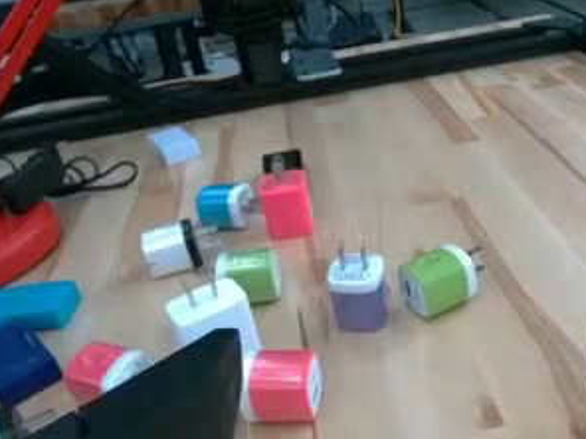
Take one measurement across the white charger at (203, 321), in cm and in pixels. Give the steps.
Physical size ≈ 4.0 cm
Edges: (173, 327), (251, 312)
Apparent size = √((251 − 173)² + (327 − 312)²) = 79 px
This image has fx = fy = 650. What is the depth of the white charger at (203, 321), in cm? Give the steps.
Depth = focal length × physical size / apparent size = 650 × 4.0 / 79 = 32.9 cm
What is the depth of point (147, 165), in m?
0.618
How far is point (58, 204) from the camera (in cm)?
57.0
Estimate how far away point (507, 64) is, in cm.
73.5
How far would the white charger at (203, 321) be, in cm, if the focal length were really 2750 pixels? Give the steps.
Depth = focal length × physical size / apparent size = 2750 × 4.0 / 79 = 139.2 cm
